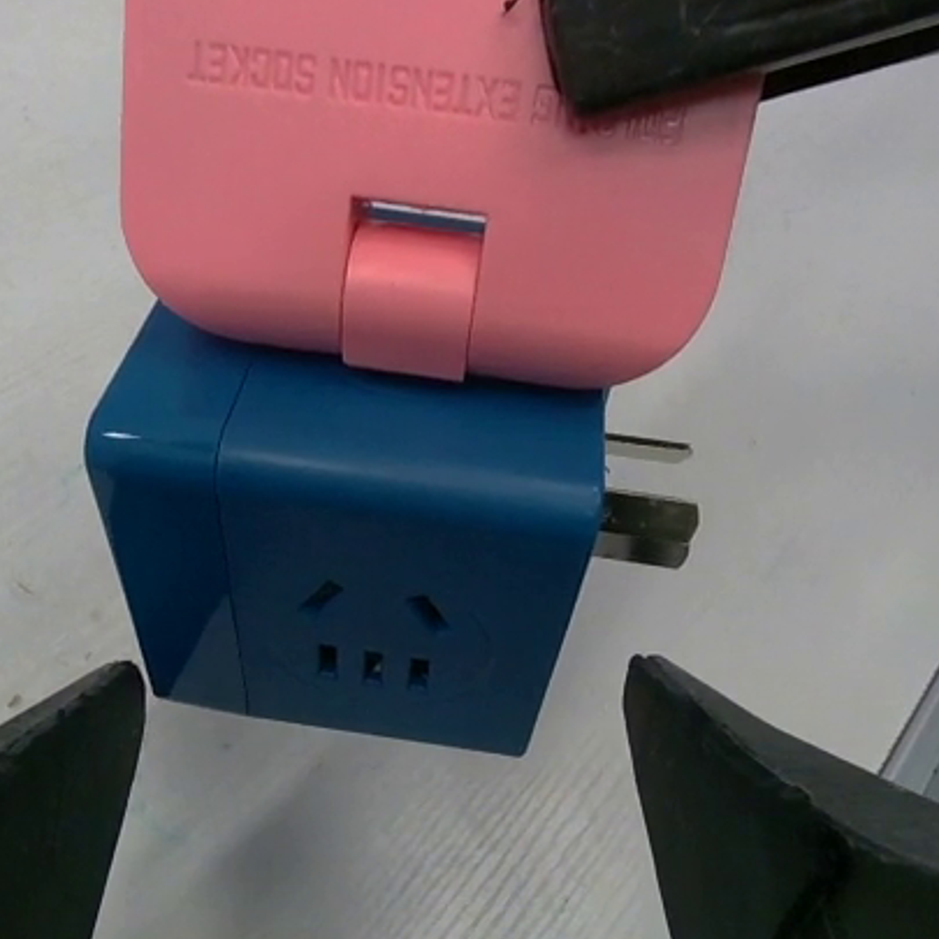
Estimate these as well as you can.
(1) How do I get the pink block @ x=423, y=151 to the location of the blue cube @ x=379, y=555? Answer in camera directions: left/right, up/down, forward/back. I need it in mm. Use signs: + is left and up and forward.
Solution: +5, -41, +13
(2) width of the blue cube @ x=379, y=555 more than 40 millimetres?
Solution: Yes.
